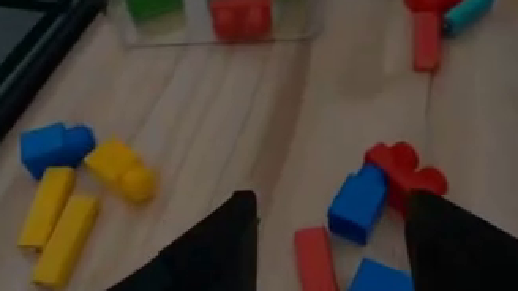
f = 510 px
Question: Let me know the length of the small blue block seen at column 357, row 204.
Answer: 0.058 m

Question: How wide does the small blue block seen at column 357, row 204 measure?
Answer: 0.033 m

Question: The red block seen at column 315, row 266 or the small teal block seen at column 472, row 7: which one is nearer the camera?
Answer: The red block

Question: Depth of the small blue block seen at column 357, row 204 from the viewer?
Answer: 0.376 m

